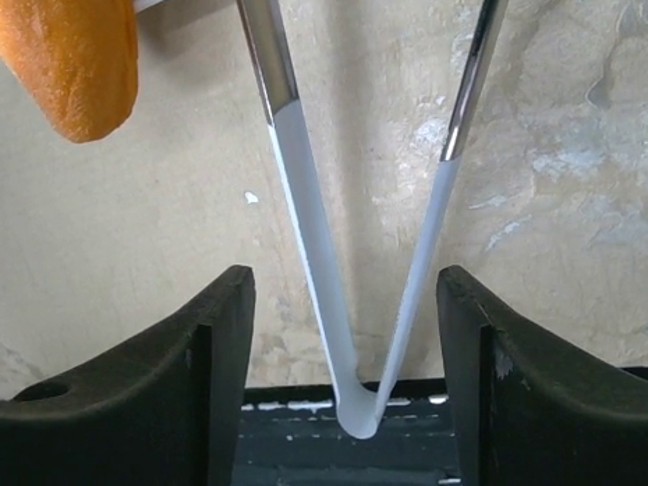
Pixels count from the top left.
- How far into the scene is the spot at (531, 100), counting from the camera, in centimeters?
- 17.9 cm
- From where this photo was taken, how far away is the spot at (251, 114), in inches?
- 8.8 in
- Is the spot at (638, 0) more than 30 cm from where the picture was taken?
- no
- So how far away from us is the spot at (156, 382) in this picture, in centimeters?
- 8.1 cm
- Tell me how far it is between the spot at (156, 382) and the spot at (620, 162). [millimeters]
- 154 mm
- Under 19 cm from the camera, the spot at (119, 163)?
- no
